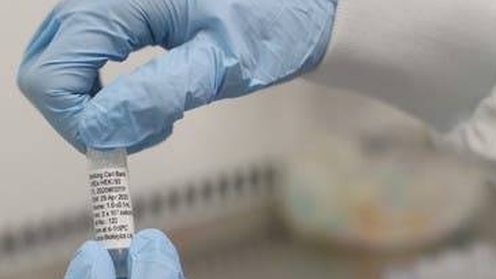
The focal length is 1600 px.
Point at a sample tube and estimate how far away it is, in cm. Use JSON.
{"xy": [111, 204], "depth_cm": 47.7}
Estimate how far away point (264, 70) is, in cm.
52.1
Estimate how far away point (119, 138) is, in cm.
48.4
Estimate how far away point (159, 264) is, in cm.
48.1
